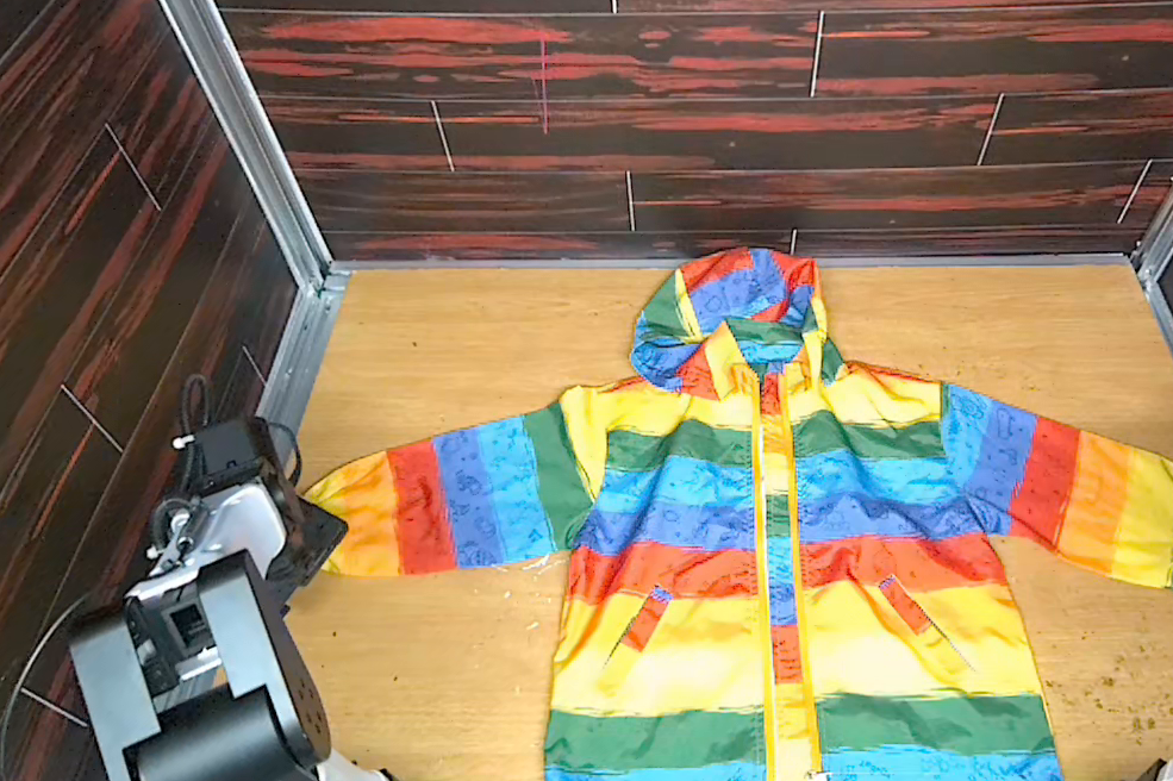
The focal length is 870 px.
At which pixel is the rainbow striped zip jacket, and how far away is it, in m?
(772, 561), 0.944 m
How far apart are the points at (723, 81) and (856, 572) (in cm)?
57.7
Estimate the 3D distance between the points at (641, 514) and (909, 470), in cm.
31.4
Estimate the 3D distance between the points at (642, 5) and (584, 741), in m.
0.754
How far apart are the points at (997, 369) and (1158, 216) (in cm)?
32.8
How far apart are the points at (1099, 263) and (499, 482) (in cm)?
87.4
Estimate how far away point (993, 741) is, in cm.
82.6
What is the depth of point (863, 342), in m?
1.146
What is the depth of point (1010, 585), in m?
0.929
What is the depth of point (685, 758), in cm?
81.9
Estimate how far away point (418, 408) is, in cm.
108.4
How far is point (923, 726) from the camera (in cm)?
83.7
